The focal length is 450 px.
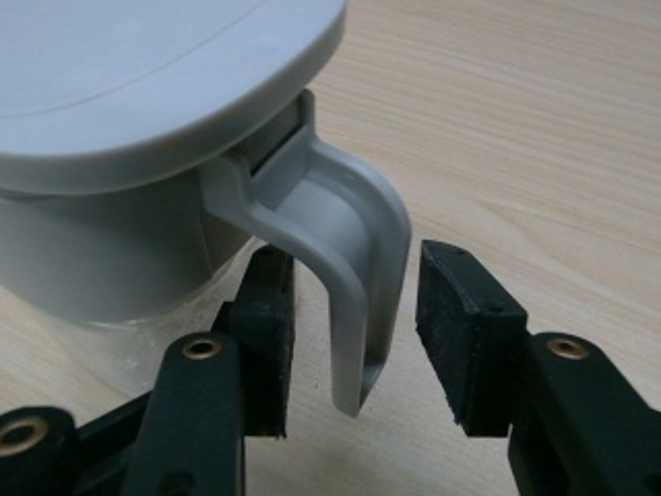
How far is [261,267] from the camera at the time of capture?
0.088m

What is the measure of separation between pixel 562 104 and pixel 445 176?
0.097 m

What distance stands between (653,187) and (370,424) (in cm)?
18.0

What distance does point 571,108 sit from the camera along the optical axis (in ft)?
0.821

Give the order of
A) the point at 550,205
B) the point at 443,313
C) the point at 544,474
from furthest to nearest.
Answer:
the point at 550,205 > the point at 443,313 > the point at 544,474

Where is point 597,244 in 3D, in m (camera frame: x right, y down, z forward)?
(0.114, -0.001, 0.194)

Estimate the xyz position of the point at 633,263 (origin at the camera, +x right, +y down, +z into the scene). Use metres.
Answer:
(0.126, 0.006, 0.189)

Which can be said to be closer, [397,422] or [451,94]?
[397,422]

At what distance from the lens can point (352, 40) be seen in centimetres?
28.3

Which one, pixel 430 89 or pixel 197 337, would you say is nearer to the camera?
pixel 197 337

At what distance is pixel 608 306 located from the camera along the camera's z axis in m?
0.176

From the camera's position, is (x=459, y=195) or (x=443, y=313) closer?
(x=443, y=313)

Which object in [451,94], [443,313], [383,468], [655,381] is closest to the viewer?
[443,313]

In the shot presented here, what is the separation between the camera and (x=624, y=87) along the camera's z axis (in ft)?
0.870

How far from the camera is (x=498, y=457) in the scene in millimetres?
141

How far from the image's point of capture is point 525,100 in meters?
0.253

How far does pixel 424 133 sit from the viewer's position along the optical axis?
0.232 m

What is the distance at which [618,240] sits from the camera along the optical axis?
19.6 cm

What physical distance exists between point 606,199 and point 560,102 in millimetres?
73

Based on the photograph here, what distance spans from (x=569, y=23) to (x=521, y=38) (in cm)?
4.5

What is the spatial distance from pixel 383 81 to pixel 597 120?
0.118 meters

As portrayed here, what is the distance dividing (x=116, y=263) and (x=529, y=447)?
0.244 ft

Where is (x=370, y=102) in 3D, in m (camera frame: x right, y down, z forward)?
(0.022, -0.079, 0.245)
